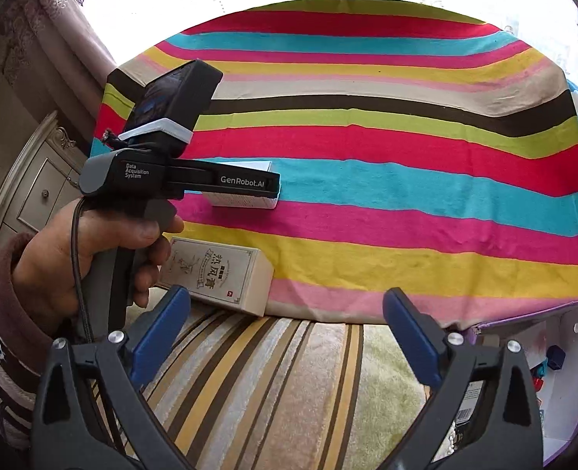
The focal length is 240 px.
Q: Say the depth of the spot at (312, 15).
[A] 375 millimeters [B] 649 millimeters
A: A
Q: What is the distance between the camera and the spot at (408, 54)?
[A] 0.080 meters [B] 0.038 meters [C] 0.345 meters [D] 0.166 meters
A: C
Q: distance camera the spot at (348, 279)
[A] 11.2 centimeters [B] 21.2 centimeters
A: B
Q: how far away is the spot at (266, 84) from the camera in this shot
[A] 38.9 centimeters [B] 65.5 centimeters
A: A
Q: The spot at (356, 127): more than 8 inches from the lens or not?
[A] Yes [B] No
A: A
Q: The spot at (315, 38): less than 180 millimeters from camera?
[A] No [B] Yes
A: A
